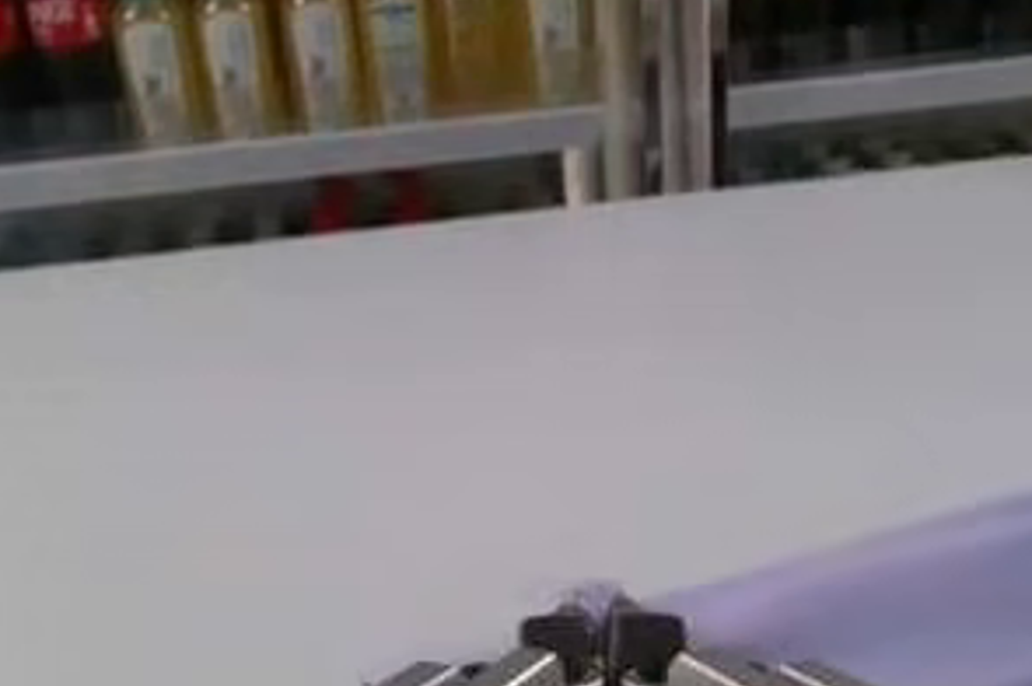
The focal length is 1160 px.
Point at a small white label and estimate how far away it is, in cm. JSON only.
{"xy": [313, 22], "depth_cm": 102.7}
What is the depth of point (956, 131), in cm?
143.3
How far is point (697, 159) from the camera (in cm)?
101.8
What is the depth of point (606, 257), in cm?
51.1
